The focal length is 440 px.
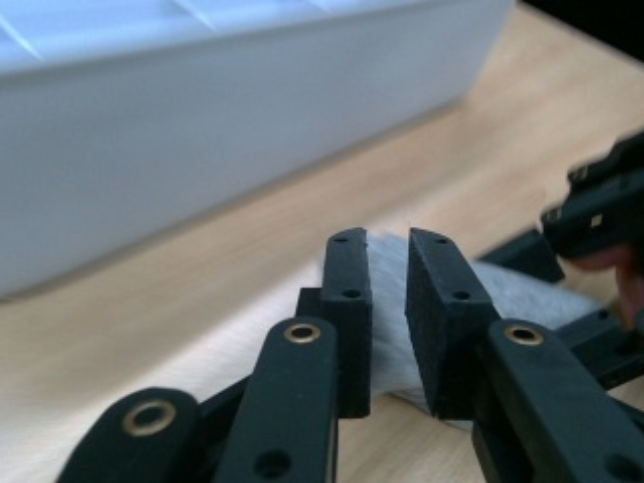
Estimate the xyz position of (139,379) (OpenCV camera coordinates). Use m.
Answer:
(-0.055, 0.041, 0.134)

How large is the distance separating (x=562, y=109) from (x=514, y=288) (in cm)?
24.2

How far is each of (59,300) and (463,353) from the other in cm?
13.2

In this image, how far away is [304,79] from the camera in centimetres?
16.2

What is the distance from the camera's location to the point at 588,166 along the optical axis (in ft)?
0.510

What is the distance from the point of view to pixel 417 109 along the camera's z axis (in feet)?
0.777

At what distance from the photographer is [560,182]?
24.5cm

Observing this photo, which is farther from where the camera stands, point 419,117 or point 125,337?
point 419,117

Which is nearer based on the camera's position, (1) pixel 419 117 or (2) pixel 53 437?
(2) pixel 53 437

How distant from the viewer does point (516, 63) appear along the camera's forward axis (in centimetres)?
35.1

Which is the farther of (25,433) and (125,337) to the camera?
(125,337)

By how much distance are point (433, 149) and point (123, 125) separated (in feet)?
0.555

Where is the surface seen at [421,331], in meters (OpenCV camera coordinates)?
(0.020, 0.018, 0.088)

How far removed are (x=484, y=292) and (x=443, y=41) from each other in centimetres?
17.3

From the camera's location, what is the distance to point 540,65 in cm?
35.9

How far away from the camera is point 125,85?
4.61 inches

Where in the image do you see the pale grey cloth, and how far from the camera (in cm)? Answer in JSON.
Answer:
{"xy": [530, 296], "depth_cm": 12.5}

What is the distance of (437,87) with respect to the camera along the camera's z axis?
236 millimetres
